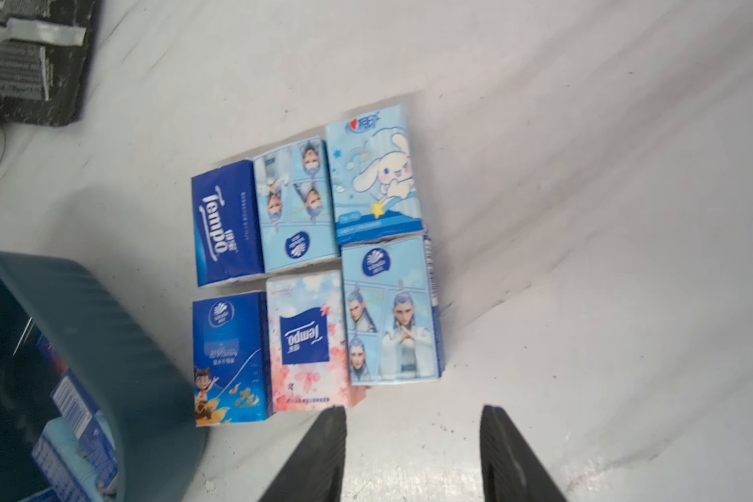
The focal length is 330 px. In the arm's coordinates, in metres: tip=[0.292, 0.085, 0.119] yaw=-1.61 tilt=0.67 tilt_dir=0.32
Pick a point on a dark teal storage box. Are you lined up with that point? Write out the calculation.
Dark teal storage box: at (168, 444)
Where the gripper would land if it went straight down: (460, 358)
Gap right in the picture ≈ -0.174 m
Gap up in the picture ≈ -0.050 m
Picture right, in the arm's axes = (cos(yaw), sin(yaw)) = (cos(-1.61), sin(-1.61)) = (-0.039, -0.999)
Picture up, in the arm's axes = (-sin(yaw), cos(yaw)) = (0.999, -0.039)
Move = gap right * picture right + gap up * picture up = -0.174 * (-0.039, -0.999) + (-0.050) * (0.999, -0.039) = (-0.043, 0.176) m
New position = tip + move = (0.292, 0.085) + (-0.043, 0.176) = (0.249, 0.261) m
Length of the move = sqrt((-0.043)^2 + 0.176^2) = 0.181 m
Lined up (within 0.02 m)? 0.181 >= 0.02, so no
